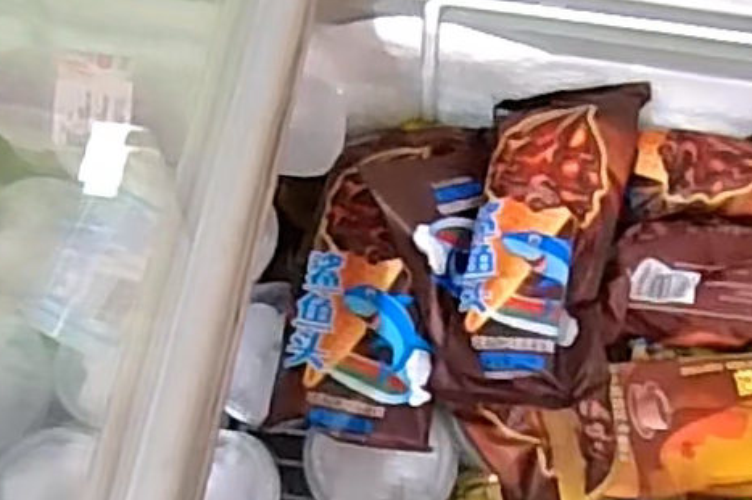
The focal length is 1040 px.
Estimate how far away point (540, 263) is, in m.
0.581
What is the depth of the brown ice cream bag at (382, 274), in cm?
62.7
